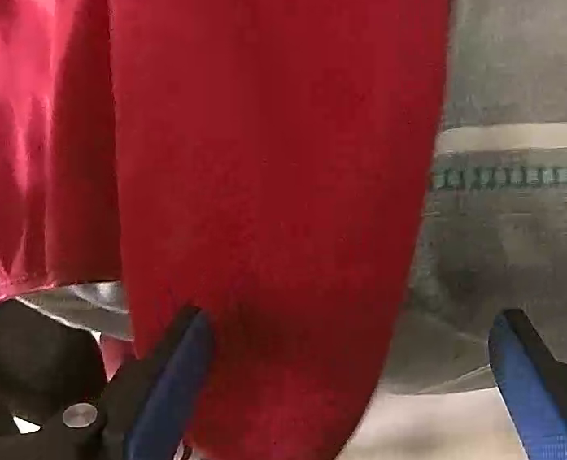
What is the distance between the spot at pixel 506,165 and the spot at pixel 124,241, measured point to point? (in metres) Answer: Around 0.111 m.
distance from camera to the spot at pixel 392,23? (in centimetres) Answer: Roughly 12.2 cm.
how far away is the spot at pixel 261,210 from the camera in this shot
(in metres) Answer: 0.132 m, roughly.
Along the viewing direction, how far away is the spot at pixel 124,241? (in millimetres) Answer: I'd say 147 mm.
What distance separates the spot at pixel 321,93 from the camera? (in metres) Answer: Estimated at 0.130 m.
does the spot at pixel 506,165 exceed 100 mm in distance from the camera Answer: yep
